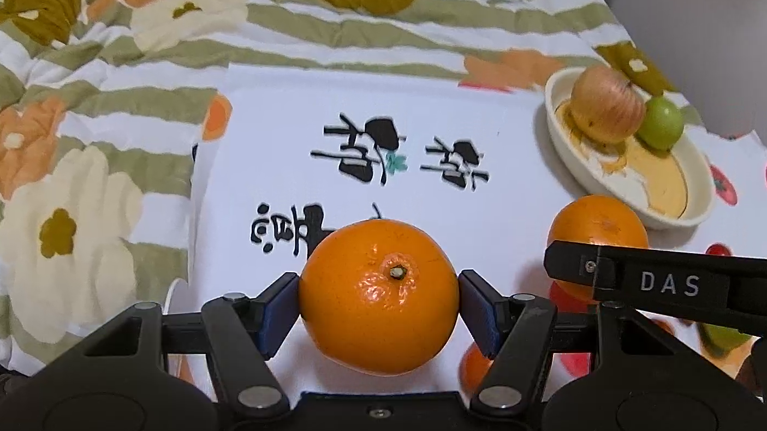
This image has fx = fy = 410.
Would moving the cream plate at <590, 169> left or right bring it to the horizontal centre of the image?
left
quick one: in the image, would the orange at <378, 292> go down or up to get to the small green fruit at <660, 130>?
up
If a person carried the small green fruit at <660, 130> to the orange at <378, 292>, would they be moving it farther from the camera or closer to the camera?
closer
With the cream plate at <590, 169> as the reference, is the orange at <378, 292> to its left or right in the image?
left
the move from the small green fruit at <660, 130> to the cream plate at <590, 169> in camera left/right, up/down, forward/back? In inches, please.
left: 4.9, down: 1.7, back: 2.4
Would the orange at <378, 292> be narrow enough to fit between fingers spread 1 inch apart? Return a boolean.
False
